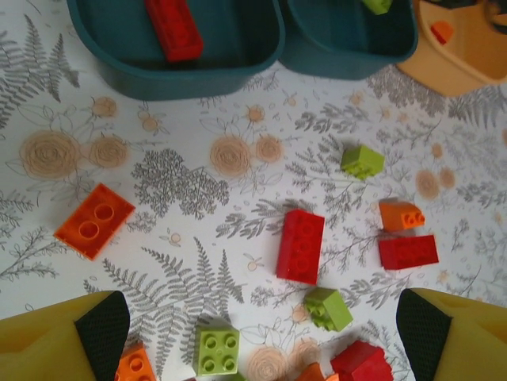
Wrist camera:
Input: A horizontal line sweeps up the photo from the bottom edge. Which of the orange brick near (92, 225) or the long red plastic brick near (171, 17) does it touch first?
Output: The orange brick.
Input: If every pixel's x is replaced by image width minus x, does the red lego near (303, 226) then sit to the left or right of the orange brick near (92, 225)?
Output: Left.
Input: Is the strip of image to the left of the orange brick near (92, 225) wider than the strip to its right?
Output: No.
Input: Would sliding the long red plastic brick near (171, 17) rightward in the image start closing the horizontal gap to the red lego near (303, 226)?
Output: Yes.
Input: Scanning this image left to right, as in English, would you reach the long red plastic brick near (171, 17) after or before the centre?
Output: Before.
